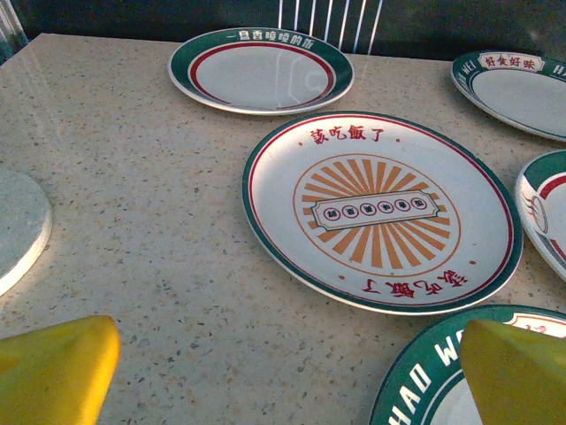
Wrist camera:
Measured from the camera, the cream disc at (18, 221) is 202 millimetres away.
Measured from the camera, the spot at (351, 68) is 341 millimetres away.
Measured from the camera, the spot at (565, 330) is 169 millimetres away.
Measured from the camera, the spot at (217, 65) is 356 millimetres away.
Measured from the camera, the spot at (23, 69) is 339 millimetres away.
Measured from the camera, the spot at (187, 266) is 198 millimetres away.
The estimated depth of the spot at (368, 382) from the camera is 162 millimetres.
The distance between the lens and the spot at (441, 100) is 350 millimetres.
